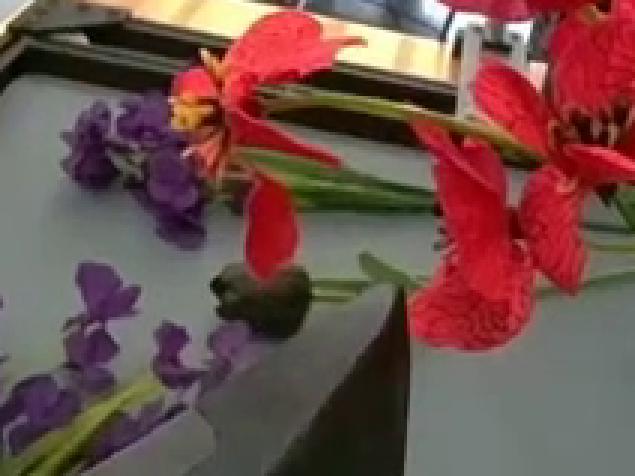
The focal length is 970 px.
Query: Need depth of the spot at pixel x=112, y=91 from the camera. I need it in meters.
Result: 0.65 metres.
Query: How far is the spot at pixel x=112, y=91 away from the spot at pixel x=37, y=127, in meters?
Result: 0.07 metres.
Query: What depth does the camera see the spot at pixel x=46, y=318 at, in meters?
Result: 0.48 metres.
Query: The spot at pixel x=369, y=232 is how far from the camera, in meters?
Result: 0.56 metres.
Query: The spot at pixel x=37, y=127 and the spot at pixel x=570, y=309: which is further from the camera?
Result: The spot at pixel x=37, y=127.
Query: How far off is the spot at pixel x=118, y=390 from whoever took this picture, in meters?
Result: 0.42 metres.
